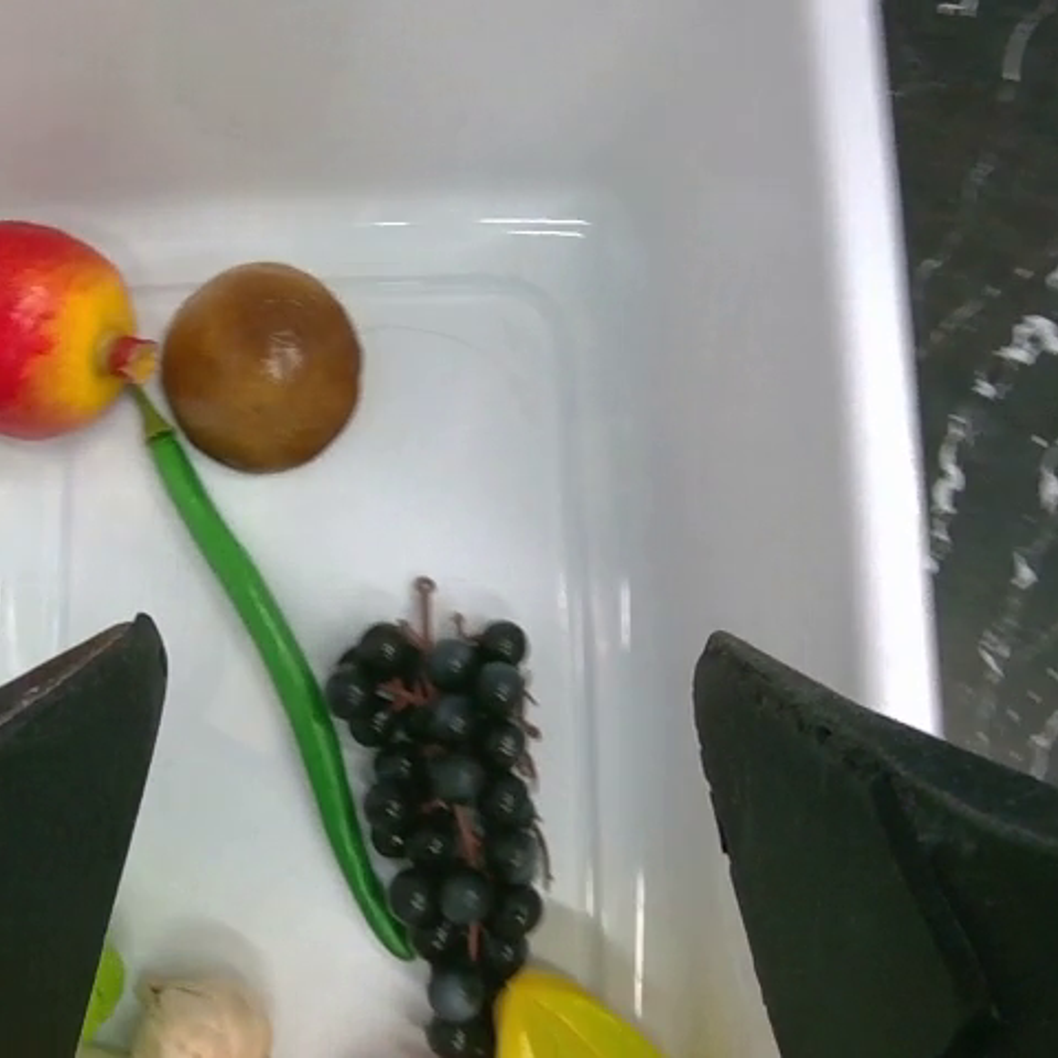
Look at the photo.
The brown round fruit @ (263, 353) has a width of 73 millimeters.
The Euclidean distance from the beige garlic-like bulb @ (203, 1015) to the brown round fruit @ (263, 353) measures 220 millimeters.
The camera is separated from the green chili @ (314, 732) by 336 millimeters.
